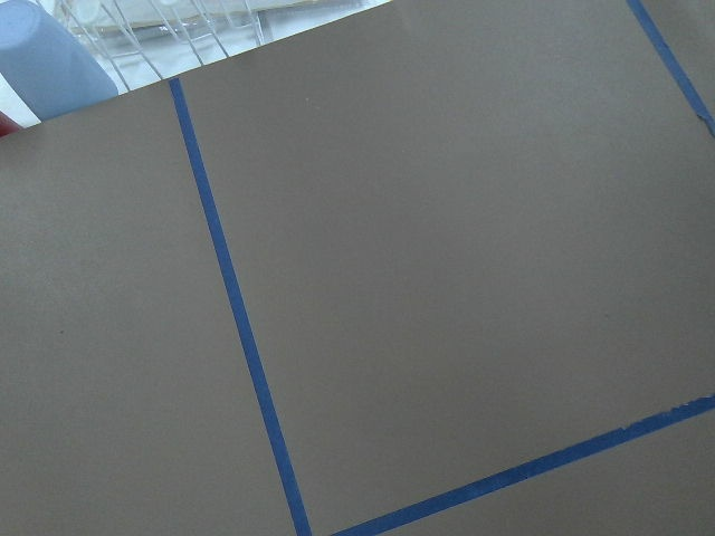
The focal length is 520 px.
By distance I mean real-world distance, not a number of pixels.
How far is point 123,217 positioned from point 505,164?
0.316 metres

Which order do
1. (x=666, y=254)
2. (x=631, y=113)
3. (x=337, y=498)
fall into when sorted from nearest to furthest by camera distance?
(x=337, y=498), (x=666, y=254), (x=631, y=113)

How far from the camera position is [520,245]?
40.2 centimetres

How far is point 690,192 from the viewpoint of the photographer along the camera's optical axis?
403mm

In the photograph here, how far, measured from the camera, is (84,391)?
39.6cm

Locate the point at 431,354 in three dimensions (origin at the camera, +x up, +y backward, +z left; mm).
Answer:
(-62, -385, -55)

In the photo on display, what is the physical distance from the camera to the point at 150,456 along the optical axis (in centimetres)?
38.0

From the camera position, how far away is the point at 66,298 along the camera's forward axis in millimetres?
415

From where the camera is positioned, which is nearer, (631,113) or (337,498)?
(337,498)

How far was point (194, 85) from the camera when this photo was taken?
45.7 centimetres

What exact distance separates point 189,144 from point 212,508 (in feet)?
0.949

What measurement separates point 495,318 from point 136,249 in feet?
0.948

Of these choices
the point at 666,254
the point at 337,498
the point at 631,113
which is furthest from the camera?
the point at 631,113

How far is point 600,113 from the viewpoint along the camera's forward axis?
425mm

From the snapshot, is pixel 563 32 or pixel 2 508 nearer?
pixel 2 508

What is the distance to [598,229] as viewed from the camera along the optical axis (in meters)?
0.401

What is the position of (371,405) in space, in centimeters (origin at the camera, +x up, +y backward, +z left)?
(-9.8, -37.9, -1.0)

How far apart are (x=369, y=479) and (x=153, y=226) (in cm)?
26.1

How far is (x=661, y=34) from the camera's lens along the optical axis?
43.9 cm

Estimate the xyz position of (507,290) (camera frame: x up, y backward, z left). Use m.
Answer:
(-0.015, -0.393, -0.113)

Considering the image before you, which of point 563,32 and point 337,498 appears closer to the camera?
point 337,498

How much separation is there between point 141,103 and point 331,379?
0.293 meters

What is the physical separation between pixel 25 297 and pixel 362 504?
1.021 ft
